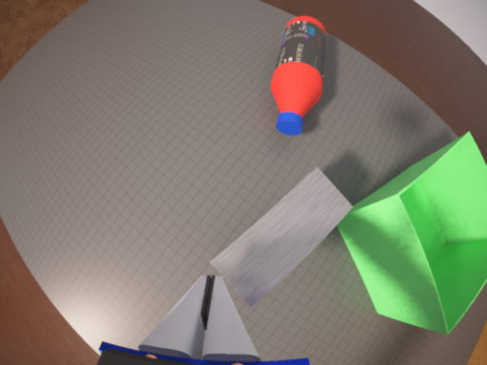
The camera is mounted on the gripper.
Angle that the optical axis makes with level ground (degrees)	73°
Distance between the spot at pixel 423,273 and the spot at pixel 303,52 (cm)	27.0 centimetres
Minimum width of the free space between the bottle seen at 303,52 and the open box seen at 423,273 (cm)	10.3 centimetres
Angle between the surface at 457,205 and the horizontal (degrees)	90°
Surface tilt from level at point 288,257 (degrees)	0°
